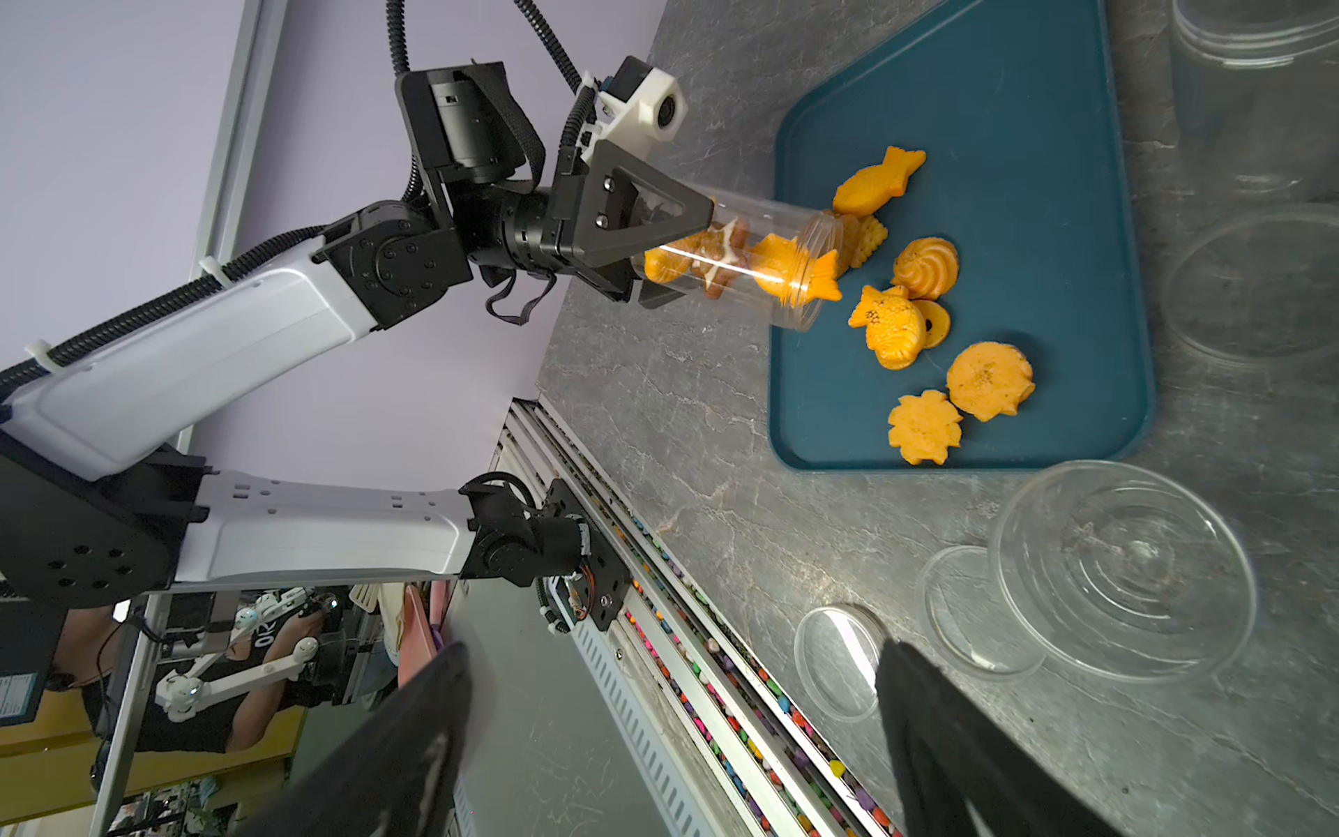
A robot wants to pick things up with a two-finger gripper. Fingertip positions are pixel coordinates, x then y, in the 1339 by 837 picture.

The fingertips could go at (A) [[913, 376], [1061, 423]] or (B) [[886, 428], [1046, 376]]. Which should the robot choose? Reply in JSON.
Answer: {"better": "B", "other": "blocked"}

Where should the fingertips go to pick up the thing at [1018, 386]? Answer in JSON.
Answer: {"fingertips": [[932, 375], [994, 451]]}

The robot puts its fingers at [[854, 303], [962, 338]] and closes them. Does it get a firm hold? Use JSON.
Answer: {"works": true}

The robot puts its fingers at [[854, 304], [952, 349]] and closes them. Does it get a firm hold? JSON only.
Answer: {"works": true}

